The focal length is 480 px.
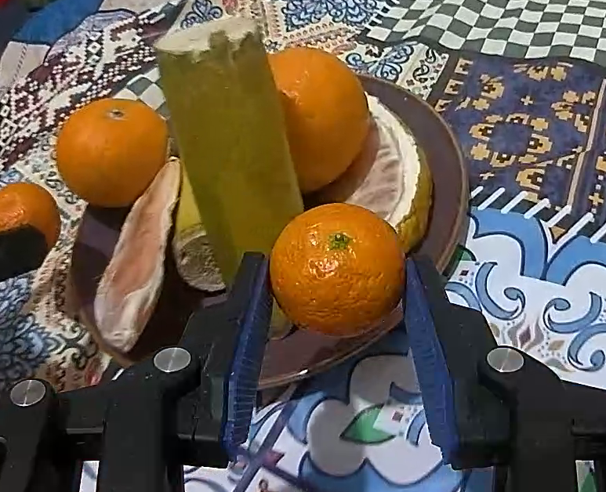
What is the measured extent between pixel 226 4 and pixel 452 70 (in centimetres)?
21.4

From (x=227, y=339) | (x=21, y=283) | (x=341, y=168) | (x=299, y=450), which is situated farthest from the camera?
(x=21, y=283)

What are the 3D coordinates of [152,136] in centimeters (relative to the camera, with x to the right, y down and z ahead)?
(-7.5, -5.2, 22.7)

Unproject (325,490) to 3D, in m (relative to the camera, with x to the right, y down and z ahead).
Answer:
(0.006, 0.083, 0.148)

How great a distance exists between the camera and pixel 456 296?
0.17 m

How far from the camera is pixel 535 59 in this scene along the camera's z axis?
247 millimetres

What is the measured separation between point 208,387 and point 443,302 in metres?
0.05

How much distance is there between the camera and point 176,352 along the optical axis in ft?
0.28

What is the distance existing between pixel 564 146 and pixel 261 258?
170mm

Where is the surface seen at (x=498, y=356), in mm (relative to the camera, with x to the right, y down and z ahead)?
(34, 21, 80)

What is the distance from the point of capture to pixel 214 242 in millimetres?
168

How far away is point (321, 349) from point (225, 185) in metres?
0.07

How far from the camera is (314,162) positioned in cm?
18.3

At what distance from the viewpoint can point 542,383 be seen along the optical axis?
0.07 meters

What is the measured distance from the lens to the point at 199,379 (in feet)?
0.27

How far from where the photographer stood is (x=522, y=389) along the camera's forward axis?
0.233 ft

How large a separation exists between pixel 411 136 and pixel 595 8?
7.73 inches

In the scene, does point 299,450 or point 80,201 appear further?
point 80,201

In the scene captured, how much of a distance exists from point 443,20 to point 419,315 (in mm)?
260

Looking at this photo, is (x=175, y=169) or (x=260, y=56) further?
(x=175, y=169)

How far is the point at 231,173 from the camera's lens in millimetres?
147

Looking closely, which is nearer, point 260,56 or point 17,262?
point 260,56

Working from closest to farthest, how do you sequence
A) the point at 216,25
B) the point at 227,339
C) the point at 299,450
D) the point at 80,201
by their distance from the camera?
1. the point at 227,339
2. the point at 216,25
3. the point at 299,450
4. the point at 80,201
